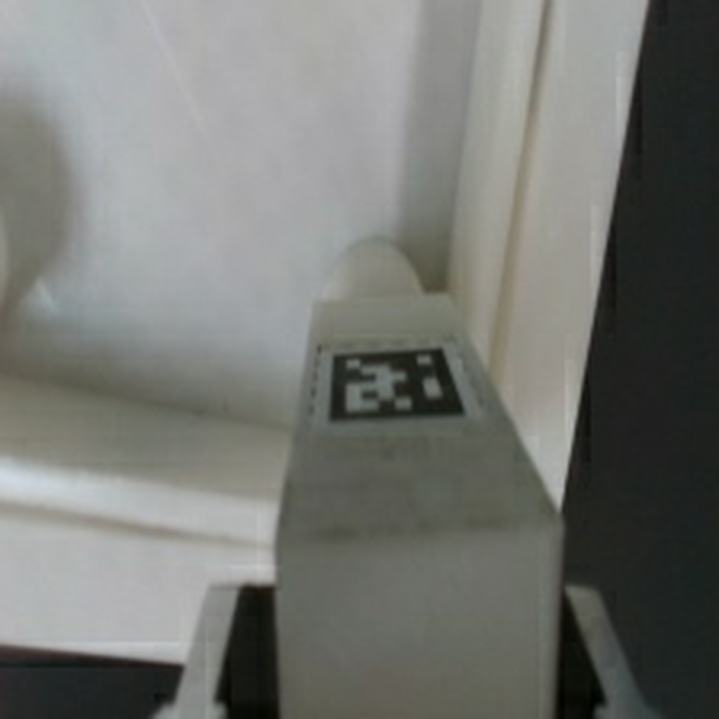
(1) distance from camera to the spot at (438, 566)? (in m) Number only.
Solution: 0.061
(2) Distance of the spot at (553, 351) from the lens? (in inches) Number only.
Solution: 4.9
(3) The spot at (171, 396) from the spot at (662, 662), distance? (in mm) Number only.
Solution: 174
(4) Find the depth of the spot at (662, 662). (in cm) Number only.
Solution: 18.1
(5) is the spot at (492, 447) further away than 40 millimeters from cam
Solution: yes
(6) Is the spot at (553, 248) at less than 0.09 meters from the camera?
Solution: no
